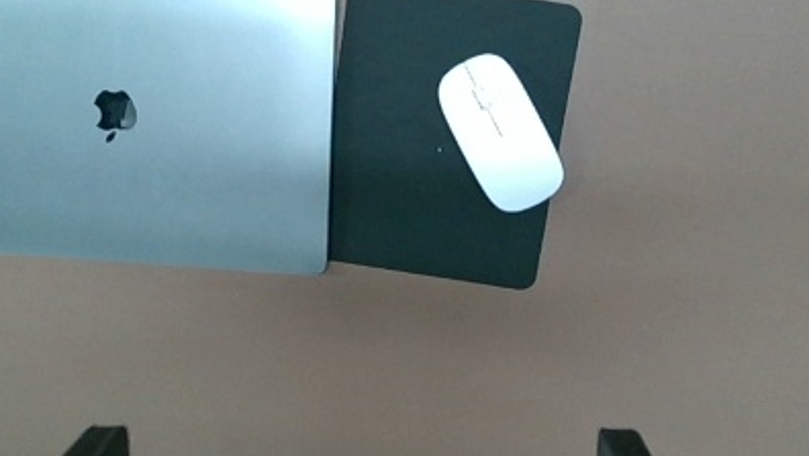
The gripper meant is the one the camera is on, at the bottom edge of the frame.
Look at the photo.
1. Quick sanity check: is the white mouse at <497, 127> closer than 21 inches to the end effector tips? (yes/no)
Yes.
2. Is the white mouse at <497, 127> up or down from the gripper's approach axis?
Up.
